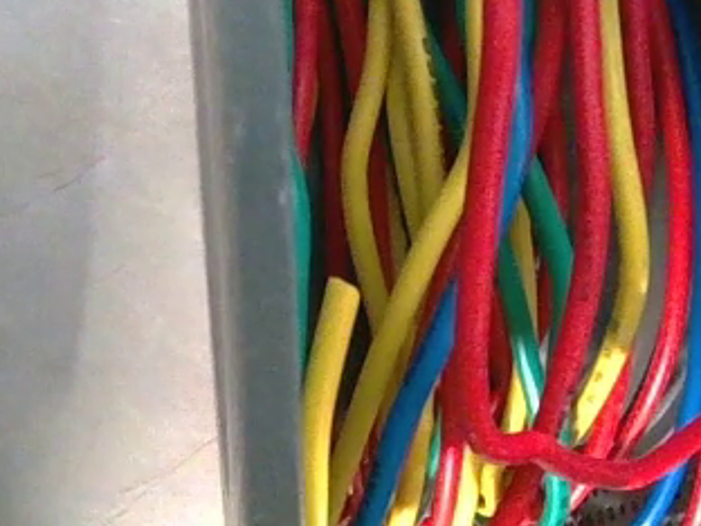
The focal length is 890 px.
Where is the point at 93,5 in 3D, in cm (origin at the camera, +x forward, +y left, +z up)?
(25.0, 7.2, 7.1)

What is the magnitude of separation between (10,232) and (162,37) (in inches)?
2.76

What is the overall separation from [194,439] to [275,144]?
19.2cm

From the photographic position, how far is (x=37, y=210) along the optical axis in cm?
23.6

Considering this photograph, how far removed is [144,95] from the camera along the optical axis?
249mm

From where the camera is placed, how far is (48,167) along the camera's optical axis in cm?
23.9

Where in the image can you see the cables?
(535, 275)

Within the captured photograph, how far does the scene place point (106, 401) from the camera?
9.10 inches

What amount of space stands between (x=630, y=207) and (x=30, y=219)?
0.175 m

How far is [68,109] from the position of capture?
0.797 feet

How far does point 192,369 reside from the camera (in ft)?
0.781

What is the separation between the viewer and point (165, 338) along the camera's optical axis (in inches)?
9.37

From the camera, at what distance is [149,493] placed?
0.752ft

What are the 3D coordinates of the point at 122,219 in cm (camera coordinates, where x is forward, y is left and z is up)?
(24.1, 6.3, 1.2)

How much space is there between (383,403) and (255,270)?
0.047 metres
